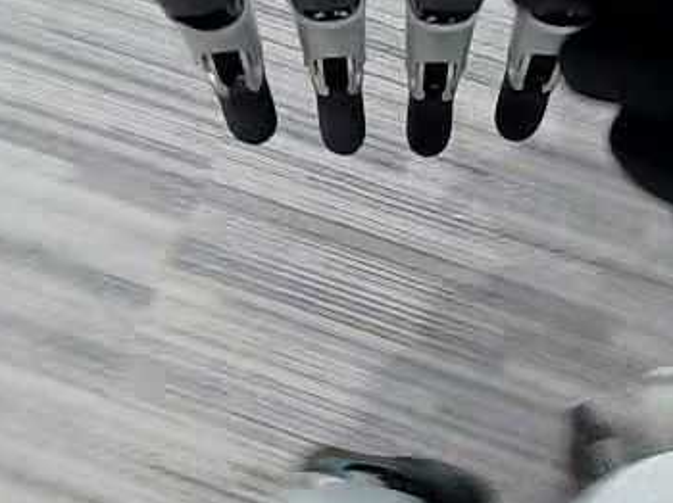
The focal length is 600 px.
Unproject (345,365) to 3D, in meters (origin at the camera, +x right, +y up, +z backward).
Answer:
(0.009, -0.103, -0.539)

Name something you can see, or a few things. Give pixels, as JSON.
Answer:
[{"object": "grey striped carpet", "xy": [27, 225]}]

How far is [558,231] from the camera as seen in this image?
54.5cm

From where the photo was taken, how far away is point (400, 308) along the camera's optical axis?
0.546 meters

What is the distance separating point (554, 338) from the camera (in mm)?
520

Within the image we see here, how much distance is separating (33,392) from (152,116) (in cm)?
27.6

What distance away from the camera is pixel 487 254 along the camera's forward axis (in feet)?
1.798

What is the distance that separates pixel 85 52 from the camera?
65.0cm

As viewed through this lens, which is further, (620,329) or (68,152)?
(68,152)

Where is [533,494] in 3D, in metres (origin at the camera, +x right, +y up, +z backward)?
(0.168, -0.209, -0.489)

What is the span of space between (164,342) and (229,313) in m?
0.062

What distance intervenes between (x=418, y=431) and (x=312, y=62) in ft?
1.328

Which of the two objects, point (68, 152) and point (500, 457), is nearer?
point (500, 457)

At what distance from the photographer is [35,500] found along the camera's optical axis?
55.1cm

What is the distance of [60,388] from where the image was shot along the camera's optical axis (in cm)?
56.9

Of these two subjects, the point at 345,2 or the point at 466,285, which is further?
the point at 466,285

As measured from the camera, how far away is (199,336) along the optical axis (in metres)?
0.564

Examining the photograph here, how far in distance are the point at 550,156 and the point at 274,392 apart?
342 mm
